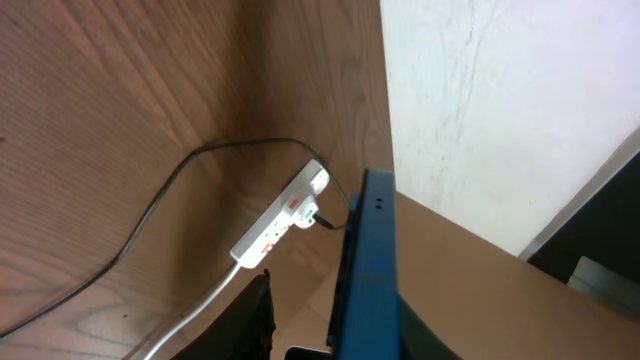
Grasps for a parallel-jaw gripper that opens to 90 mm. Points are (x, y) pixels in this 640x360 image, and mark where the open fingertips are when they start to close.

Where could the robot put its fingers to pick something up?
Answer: [[311, 231], [321, 205]]

